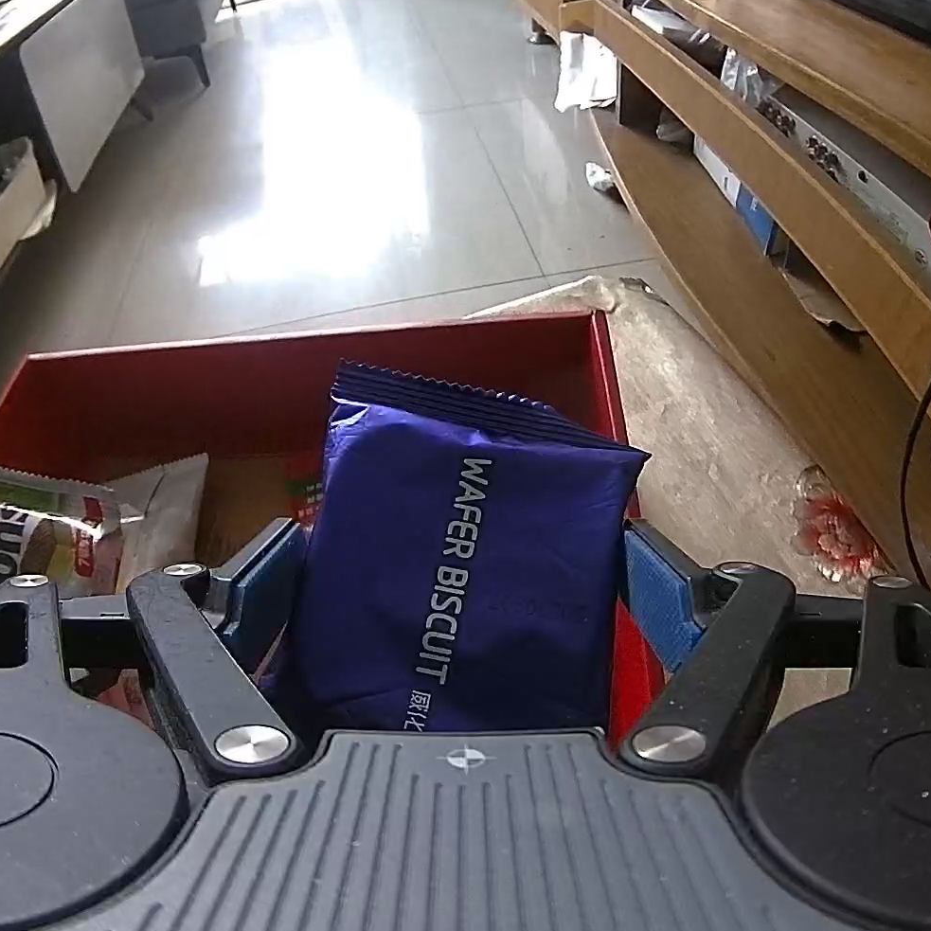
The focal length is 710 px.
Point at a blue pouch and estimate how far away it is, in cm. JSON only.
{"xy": [458, 585], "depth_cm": 12.6}
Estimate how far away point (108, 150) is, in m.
1.304
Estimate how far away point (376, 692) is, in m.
0.118
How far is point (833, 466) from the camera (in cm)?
46.9
